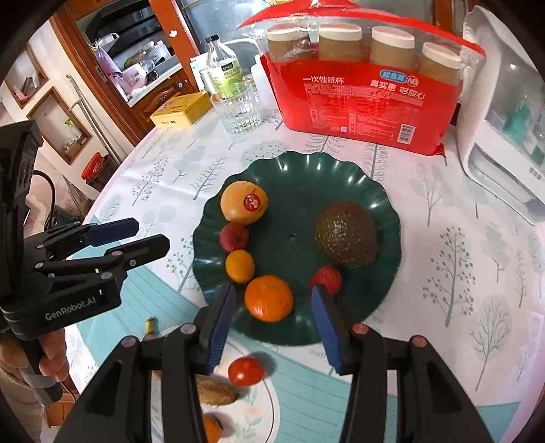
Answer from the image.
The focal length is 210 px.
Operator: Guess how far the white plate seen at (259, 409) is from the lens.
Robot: 0.165 meters
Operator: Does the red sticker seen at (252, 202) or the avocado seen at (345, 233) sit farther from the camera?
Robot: the red sticker
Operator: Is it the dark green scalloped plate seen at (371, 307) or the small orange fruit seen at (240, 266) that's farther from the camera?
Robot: the small orange fruit
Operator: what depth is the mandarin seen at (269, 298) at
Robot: 0.180 meters
